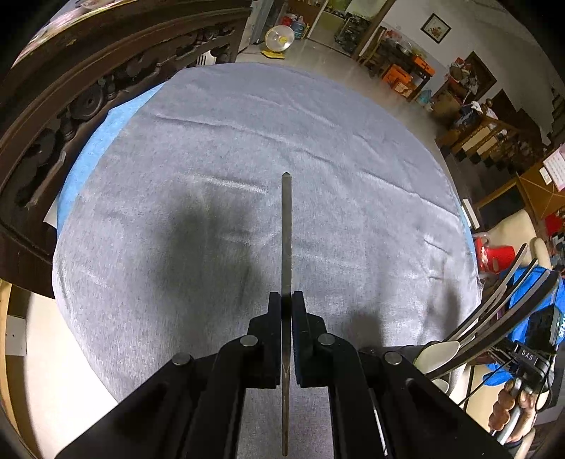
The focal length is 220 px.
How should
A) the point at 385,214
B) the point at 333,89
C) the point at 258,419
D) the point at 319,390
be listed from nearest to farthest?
1. the point at 258,419
2. the point at 319,390
3. the point at 385,214
4. the point at 333,89

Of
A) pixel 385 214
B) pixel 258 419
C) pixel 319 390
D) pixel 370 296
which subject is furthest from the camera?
pixel 385 214

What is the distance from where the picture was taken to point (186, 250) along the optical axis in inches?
8.14

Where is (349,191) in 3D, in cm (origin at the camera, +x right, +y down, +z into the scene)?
(10.3, -8.0, 31.6)

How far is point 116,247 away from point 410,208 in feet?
1.54

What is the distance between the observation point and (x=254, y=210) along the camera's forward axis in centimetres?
24.9

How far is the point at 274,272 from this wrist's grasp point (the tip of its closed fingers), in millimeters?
100

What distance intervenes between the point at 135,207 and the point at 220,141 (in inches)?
5.81

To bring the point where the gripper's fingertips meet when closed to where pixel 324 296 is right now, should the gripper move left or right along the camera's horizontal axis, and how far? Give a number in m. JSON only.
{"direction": "right", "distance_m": 0.048}

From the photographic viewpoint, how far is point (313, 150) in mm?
326

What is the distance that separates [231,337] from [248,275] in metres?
0.07

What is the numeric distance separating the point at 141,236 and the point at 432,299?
0.43 meters

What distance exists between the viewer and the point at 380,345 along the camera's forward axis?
9.38 inches

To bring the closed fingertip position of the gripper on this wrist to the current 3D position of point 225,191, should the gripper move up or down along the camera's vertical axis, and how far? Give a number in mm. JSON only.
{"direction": "up", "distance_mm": 97}

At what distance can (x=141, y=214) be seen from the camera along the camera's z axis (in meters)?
0.20

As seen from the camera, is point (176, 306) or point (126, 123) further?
point (126, 123)

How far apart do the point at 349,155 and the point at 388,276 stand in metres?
0.22

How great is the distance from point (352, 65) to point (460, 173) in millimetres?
2778

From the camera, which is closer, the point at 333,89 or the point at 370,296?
the point at 370,296

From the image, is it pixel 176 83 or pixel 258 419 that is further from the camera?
pixel 176 83

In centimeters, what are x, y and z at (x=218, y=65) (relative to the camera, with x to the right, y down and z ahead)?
(-15.1, -41.9, 36.1)

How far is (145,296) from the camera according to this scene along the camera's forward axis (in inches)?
6.88

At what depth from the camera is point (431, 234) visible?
0.36m

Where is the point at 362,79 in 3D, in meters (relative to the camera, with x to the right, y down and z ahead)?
(1.341, -2.769, 2.681)

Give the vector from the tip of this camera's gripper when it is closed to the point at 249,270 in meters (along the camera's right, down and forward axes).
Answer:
(-0.034, -0.007, 0.091)

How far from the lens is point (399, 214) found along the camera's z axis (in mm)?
342

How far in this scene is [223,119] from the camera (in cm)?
29.1
